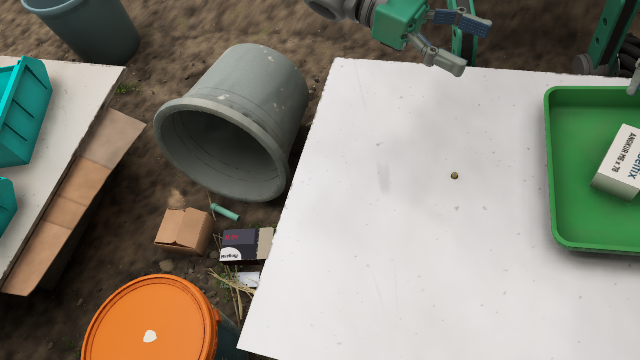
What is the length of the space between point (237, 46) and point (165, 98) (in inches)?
14.85

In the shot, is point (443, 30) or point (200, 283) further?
point (443, 30)

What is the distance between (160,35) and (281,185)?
2.509 ft

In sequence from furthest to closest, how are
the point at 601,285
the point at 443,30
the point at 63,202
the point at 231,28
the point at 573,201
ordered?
the point at 231,28 → the point at 443,30 → the point at 63,202 → the point at 573,201 → the point at 601,285

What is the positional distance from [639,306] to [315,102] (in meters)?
0.80

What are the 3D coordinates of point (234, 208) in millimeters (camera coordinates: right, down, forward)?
(-198, 66, 1109)

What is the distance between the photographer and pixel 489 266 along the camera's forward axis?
0.73 metres

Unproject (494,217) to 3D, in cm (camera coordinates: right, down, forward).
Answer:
(27.9, 6.0, 76.5)

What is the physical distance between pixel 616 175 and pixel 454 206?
0.777 feet

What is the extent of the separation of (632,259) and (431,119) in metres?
0.38

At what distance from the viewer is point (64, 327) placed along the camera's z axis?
1.04 m

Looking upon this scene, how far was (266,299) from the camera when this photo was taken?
77.2 centimetres

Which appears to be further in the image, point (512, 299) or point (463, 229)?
point (463, 229)

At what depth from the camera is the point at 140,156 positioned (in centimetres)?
124.1

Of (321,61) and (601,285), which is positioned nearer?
(601,285)

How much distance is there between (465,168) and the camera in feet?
2.68

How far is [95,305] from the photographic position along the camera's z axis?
41.52 inches

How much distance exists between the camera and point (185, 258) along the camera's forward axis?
106.6 centimetres

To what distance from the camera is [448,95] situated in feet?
2.95

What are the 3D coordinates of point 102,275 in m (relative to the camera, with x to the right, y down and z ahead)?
(-0.492, 0.216, 1.085)

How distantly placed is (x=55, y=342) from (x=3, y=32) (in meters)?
1.16

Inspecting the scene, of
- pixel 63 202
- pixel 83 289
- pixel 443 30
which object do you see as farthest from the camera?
pixel 443 30

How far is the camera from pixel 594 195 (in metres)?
0.75
